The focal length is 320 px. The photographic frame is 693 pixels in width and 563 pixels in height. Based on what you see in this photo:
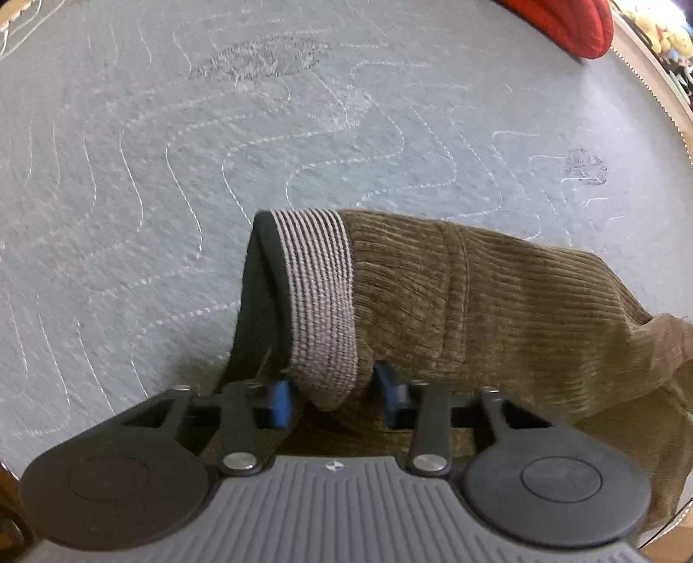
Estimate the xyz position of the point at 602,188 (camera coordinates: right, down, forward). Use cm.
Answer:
(35.4, -14.2, 32.5)

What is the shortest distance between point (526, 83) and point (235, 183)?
1.367 feet

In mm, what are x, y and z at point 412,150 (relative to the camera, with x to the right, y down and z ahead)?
(56, -118, 250)

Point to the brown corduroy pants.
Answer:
(498,312)

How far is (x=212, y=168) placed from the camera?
206 mm

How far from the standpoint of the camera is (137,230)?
185 millimetres

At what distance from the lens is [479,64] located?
1.028 ft

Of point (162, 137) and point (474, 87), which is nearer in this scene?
point (162, 137)

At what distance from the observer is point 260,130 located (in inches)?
8.71

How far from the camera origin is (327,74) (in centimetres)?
25.0

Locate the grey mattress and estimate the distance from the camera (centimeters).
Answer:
(217, 173), 20.6 centimeters

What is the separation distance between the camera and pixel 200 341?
18.2cm

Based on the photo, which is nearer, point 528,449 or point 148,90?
point 528,449

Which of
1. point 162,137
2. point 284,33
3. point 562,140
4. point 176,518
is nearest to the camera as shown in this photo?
point 176,518

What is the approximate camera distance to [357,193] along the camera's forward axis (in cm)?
22.9

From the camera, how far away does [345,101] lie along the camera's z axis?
24.6cm

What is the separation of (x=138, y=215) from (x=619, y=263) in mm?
502

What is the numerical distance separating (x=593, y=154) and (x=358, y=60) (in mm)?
361
